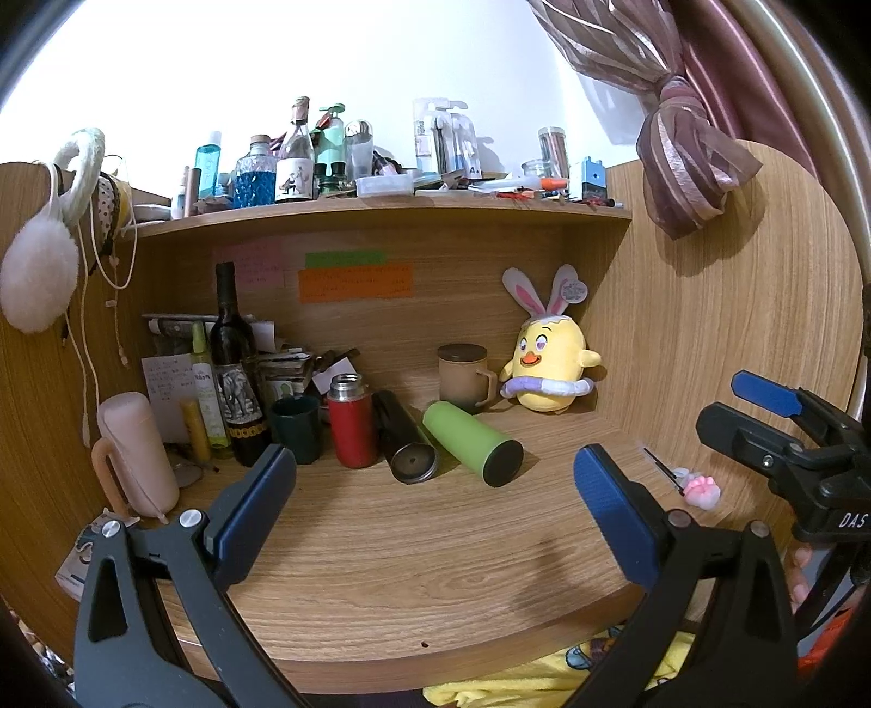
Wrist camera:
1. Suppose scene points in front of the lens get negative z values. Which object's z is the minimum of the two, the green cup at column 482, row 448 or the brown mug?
The brown mug.
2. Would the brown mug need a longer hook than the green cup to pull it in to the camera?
Yes.
